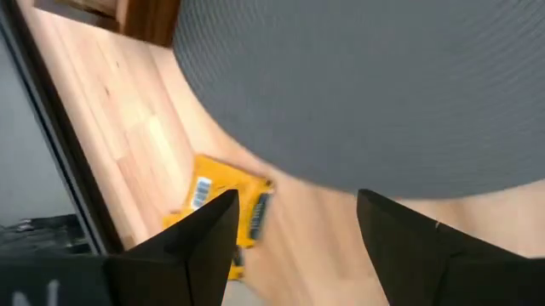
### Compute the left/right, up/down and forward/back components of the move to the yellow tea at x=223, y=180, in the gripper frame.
left 55 mm, then down 46 mm, then forward 119 mm

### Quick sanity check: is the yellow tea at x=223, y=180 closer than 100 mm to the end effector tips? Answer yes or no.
no

